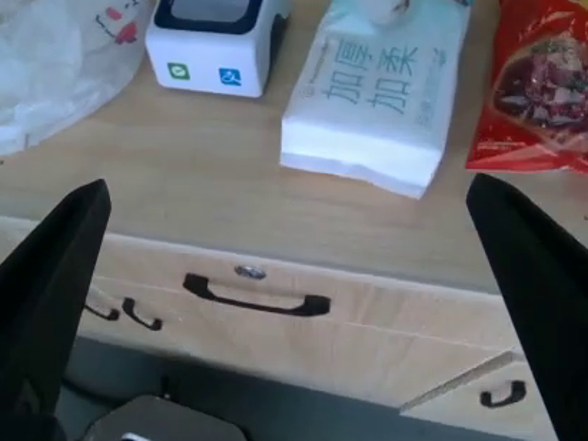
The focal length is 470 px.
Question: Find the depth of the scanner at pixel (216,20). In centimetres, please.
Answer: 35.4 centimetres

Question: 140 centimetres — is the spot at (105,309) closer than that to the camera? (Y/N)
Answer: Y

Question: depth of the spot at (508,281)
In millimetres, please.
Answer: 108 millimetres

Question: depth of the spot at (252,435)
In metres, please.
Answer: 1.067 metres

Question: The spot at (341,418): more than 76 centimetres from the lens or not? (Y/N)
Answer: Y

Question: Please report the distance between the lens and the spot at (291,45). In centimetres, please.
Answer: 41.7 centimetres

